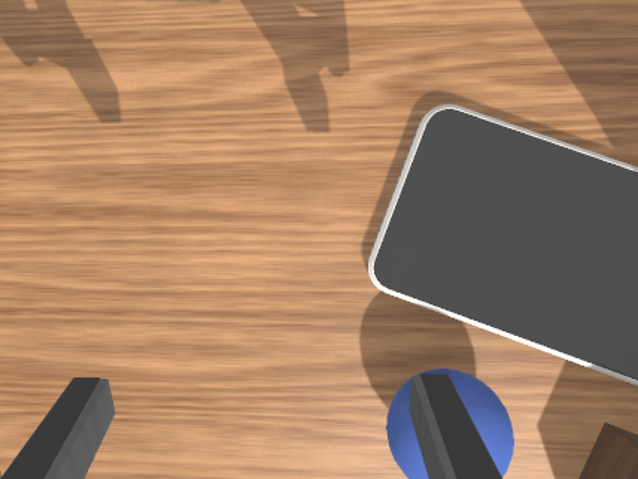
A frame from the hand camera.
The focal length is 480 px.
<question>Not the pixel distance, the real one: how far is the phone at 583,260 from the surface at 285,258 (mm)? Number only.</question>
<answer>110</answer>
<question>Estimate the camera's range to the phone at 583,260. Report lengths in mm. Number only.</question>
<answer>180</answer>
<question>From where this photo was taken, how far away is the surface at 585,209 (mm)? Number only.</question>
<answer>178</answer>
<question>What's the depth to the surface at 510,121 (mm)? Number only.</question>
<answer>184</answer>
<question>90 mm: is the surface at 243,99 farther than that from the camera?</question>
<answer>yes</answer>
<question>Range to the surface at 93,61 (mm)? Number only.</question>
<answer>188</answer>
